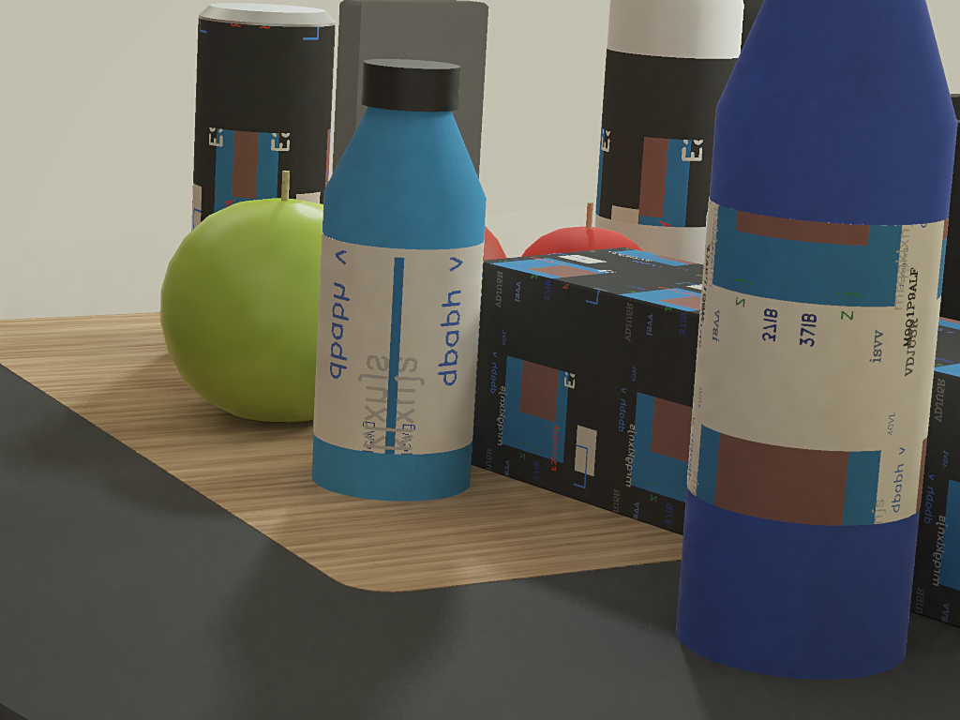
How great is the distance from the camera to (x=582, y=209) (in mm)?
6933

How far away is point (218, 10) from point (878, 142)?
1.317 ft

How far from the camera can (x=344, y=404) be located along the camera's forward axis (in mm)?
734

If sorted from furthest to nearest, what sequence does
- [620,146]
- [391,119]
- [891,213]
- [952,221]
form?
[620,146], [952,221], [391,119], [891,213]

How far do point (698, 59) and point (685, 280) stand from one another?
1.012 feet

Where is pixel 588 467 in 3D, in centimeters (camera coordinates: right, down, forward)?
(3.4, 3.3, 74.2)

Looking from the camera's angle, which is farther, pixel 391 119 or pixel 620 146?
pixel 620 146

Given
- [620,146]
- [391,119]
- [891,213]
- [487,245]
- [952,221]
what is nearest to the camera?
[891,213]

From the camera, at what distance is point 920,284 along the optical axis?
583 mm

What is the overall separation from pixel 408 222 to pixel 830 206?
0.181 m

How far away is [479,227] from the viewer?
2.408 feet

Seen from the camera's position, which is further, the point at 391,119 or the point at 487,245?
the point at 487,245

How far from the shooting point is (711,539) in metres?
0.601

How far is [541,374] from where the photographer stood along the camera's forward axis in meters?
0.754

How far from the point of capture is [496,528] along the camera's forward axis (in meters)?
0.712

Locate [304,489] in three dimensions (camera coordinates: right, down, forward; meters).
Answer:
(-0.055, 0.041, 0.742)

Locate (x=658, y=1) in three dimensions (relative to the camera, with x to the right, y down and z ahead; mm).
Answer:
(78, -157, 1041)

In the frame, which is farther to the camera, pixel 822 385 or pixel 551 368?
pixel 551 368

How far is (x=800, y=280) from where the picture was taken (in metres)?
0.576

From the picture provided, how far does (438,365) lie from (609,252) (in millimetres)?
100

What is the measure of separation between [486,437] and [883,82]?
246mm

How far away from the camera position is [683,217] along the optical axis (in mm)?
1059

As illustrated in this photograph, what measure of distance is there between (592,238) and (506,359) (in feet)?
0.570
